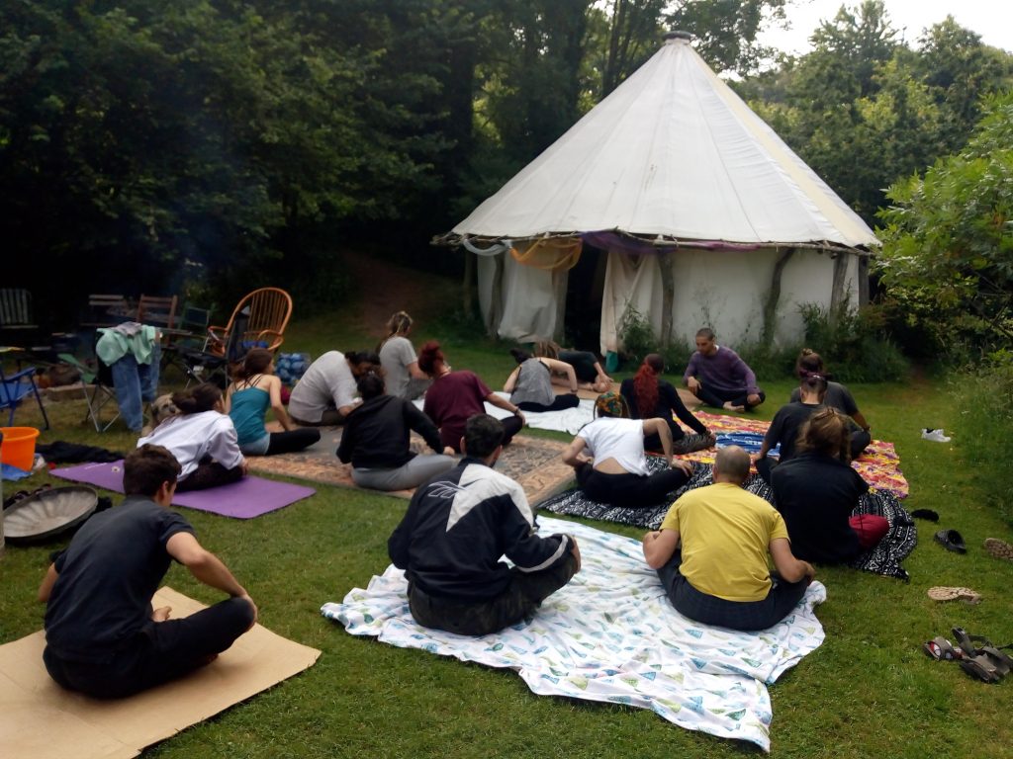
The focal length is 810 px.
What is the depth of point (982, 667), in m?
4.047
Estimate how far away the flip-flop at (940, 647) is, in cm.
425.8
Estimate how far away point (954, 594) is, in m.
4.953
